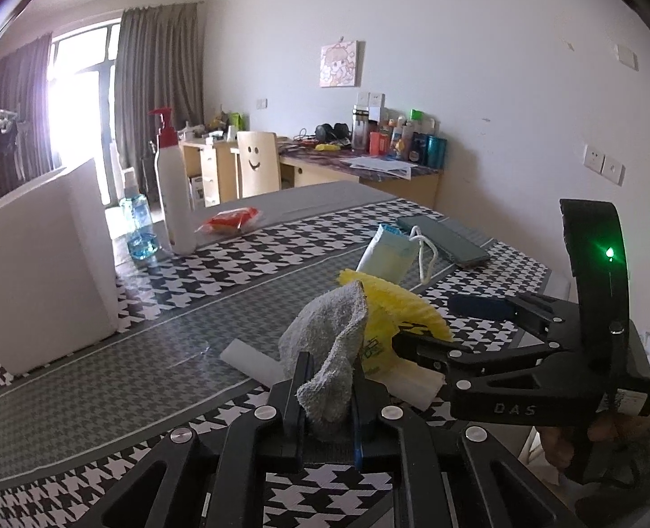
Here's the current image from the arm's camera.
Input: Now find how far the white pump bottle near (175,187) is from the spot at (390,372). Measure in inches. Leave out the unit. (Use "missing" if it's out of view.)
Output: 12.2
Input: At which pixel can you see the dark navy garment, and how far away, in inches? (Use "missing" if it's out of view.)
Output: missing
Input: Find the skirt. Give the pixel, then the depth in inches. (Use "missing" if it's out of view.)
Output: missing
Input: What depth does the camera see the houndstooth table near (191,299) at in inches? Leave out the unit. (Use "missing" if it's out of view.)
Output: 10.4
Input: What's the distance to the spot at (431,78) from the camera position in inches? Leave out the unit.
Output: 39.1
Input: Distance of the spot at (377,321) from the lens in inches? Leave out the unit.
Output: 6.3
Input: Is there a blue spray bottle in view?
Output: Yep.
